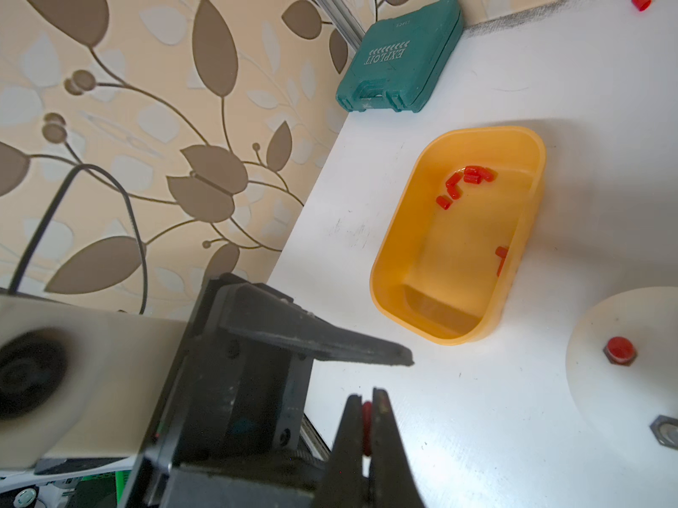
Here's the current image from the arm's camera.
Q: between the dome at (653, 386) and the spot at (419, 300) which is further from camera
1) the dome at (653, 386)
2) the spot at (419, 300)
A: 2) the spot at (419, 300)
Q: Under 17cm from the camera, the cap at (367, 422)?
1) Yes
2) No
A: 1) Yes
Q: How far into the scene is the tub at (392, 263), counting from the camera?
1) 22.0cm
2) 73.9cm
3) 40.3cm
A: 3) 40.3cm
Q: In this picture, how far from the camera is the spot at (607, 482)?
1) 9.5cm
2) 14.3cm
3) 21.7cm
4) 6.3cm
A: 3) 21.7cm
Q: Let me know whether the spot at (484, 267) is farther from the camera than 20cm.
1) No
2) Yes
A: 2) Yes
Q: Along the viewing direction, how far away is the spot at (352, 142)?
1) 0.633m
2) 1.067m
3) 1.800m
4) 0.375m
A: 1) 0.633m
